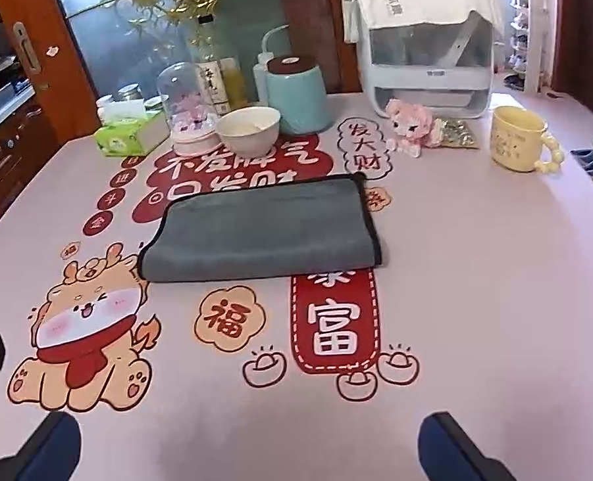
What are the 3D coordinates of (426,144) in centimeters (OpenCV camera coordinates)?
(22.1, -16.6, 64.5)

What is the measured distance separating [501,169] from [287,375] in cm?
48.5

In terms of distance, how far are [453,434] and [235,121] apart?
2.227ft

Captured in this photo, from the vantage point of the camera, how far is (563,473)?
25.9cm

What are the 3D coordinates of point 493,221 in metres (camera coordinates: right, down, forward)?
(0.272, -0.033, 0.507)

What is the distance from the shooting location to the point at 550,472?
0.263 meters

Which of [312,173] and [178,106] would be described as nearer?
[312,173]

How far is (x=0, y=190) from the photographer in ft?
4.736

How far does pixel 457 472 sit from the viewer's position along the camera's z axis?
0.279 ft

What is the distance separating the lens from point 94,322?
45.2cm

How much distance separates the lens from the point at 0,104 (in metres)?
1.485

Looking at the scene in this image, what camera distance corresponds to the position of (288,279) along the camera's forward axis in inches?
18.46

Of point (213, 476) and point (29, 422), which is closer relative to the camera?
point (213, 476)

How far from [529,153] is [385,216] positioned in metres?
0.277

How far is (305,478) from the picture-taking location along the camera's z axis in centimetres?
29.6

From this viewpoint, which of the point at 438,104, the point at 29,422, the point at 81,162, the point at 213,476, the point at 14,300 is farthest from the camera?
the point at 81,162

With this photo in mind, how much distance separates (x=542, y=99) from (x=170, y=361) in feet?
10.825

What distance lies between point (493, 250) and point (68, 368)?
540mm

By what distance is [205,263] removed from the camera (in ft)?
1.556

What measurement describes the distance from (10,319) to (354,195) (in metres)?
0.531

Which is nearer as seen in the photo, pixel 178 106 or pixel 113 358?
pixel 113 358

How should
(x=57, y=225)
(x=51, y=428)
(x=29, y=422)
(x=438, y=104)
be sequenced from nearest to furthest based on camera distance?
(x=51, y=428), (x=29, y=422), (x=57, y=225), (x=438, y=104)

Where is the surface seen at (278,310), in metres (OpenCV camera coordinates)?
(-0.019, 0.076, 0.435)
